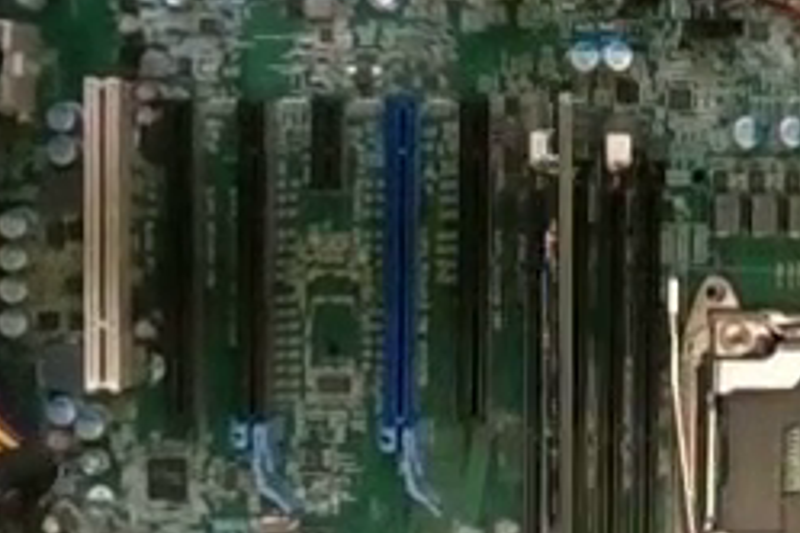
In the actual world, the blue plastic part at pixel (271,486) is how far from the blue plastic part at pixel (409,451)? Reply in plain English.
About 4.2 cm, straight-line.
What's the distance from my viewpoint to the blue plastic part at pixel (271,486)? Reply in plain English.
35.7 cm, roughly.
